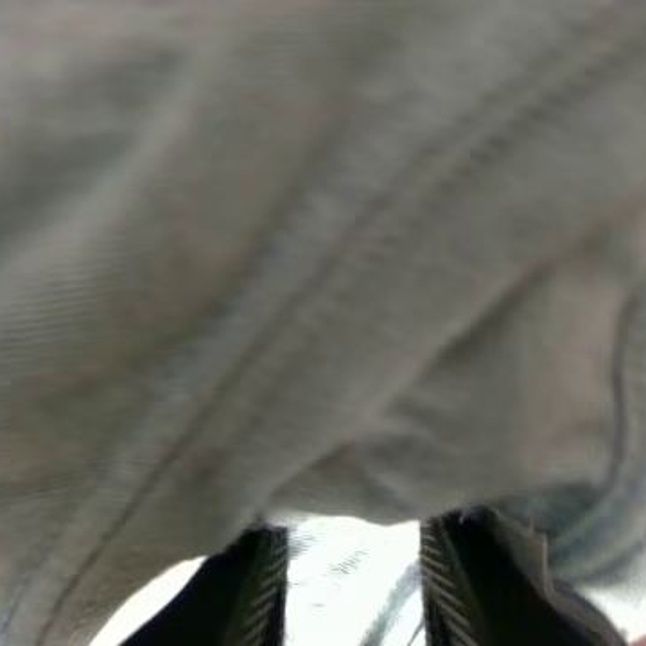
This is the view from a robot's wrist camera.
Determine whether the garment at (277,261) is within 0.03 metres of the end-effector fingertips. no
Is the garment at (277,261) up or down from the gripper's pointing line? up
